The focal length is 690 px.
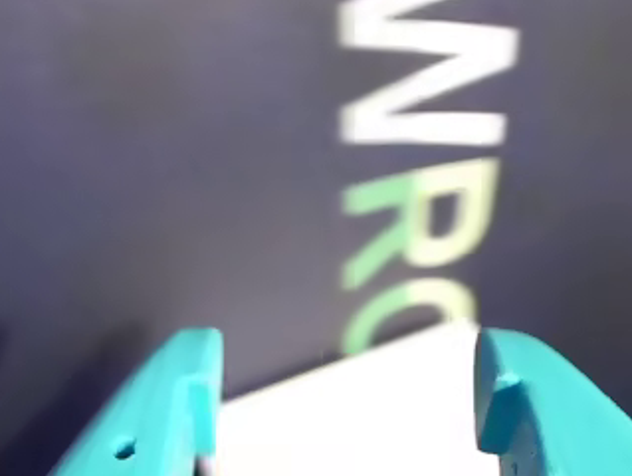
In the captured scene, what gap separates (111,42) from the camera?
0.116 metres

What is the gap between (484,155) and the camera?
6.58 inches

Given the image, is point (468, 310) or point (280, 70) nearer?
point (280, 70)

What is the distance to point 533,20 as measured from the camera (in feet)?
0.517

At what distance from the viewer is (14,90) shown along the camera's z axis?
0.111 metres

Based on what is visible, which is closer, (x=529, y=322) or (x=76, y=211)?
(x=76, y=211)

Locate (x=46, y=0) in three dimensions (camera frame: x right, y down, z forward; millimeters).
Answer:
(-45, -40, 108)

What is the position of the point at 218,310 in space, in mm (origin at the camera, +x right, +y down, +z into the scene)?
(-21, 16, 151)

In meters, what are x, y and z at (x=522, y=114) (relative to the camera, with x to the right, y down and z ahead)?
(0.045, -0.028, 0.167)

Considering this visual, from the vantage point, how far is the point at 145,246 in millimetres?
136

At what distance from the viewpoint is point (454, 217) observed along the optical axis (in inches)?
6.74

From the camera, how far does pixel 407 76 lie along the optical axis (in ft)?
0.487

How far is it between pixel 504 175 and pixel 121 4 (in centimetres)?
9.9

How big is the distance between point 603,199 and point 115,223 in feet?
0.411

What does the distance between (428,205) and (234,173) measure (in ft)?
0.164

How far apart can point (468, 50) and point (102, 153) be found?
8.1 centimetres

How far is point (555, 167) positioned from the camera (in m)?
0.179

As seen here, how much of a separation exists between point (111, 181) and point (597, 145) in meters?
0.119

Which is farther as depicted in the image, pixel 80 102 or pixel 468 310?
pixel 468 310

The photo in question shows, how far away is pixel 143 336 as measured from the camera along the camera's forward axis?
14.4 centimetres

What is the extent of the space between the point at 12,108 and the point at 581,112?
12.9 cm
